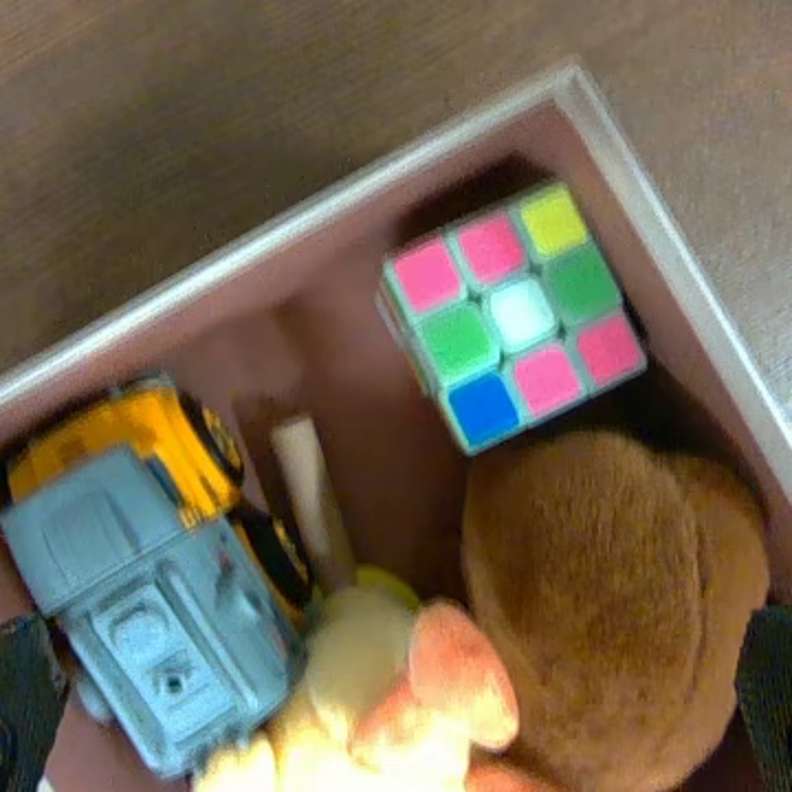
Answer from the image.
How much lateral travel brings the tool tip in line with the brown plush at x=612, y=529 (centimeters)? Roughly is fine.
5 cm to the right
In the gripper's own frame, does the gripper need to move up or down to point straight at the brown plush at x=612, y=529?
down
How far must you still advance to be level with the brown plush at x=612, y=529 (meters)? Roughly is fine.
0.07 m
